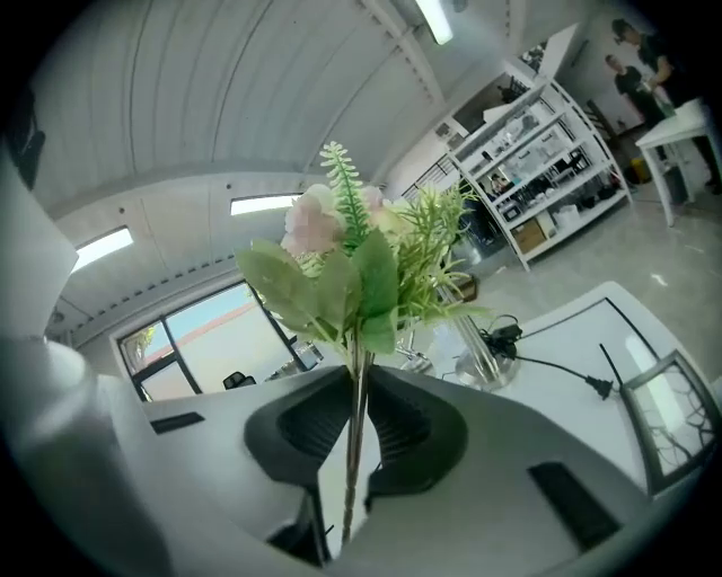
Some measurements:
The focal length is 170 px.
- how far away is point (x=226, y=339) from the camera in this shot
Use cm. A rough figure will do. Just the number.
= 239
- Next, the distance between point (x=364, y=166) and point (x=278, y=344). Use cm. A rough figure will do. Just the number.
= 369
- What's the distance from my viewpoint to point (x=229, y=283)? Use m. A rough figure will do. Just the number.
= 2.72
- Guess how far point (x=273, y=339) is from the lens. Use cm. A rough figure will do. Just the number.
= 292
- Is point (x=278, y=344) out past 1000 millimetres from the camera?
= yes
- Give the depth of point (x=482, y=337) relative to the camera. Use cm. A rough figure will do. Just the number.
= 32
